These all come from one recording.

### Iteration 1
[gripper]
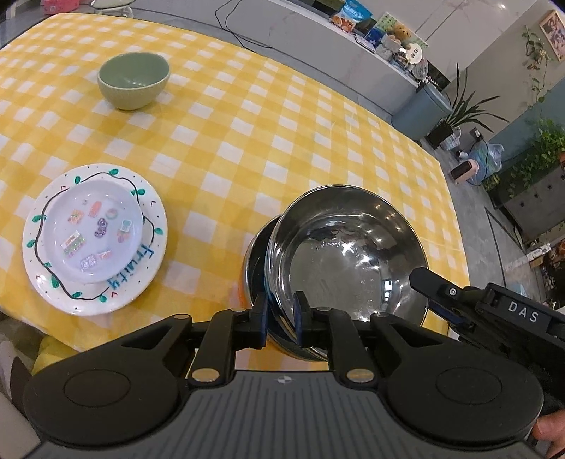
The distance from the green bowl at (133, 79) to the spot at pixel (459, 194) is 200.2 cm.
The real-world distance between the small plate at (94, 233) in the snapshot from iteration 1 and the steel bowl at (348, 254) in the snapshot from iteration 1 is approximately 21.1 cm.

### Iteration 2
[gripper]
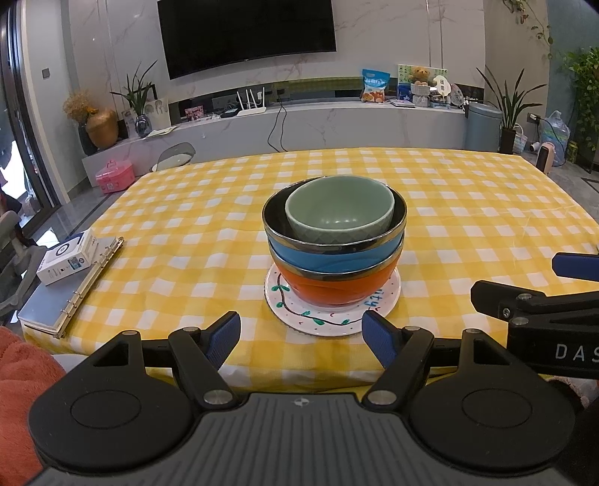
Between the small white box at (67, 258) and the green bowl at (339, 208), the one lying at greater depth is the small white box.
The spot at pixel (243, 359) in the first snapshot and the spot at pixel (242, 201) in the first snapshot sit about 16.4 cm from each other.
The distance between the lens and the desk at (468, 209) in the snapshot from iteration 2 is 40.6 cm.
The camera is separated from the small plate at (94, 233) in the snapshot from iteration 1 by 18.2 cm.
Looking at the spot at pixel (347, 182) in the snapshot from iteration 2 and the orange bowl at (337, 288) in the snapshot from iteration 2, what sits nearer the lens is the orange bowl at (337, 288) in the snapshot from iteration 2.
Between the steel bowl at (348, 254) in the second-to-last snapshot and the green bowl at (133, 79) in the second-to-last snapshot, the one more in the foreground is the steel bowl.
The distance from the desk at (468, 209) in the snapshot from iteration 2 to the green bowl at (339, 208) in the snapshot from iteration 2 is 28.1 cm.
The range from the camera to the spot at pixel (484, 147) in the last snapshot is 141.2 cm.
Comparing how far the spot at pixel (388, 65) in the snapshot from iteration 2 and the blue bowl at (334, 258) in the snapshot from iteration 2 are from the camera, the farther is the spot at pixel (388, 65) in the snapshot from iteration 2.
